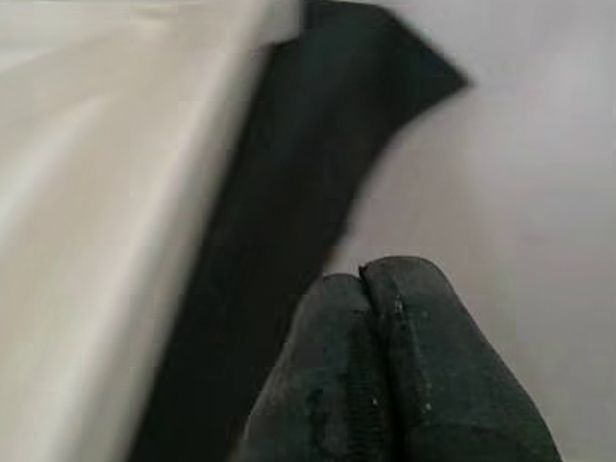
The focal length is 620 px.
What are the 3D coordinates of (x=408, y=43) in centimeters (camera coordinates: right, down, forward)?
(7.8, -14.7, 47.6)

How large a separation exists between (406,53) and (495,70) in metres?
0.075

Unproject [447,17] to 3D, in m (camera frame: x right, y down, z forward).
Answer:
(0.108, -0.166, 0.470)

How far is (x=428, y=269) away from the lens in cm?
8.8

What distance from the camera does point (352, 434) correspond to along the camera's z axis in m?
0.061

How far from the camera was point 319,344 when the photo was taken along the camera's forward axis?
7.2 cm

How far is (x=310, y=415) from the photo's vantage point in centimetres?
6.3

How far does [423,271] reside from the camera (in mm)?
87

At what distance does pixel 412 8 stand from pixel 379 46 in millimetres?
54

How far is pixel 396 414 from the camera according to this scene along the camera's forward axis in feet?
0.215

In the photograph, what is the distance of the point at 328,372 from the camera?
6.7 centimetres

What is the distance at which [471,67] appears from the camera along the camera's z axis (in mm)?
490

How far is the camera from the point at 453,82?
19.27 inches

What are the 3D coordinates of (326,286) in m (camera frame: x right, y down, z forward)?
(0.003, 0.008, 0.088)
